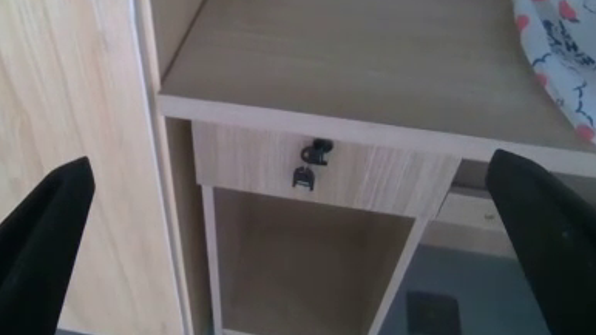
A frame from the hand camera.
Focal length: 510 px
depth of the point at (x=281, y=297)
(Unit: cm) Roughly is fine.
That's 96 cm.

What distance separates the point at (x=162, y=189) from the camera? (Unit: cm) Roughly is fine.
Maybe 59 cm.

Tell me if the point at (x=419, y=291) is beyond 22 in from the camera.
Yep.

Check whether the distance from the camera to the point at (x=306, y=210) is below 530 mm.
Nope.

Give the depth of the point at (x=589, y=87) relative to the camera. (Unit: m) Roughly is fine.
It's roughly 0.49 m from the lens.

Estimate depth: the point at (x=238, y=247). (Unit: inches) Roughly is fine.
36 in from the camera.

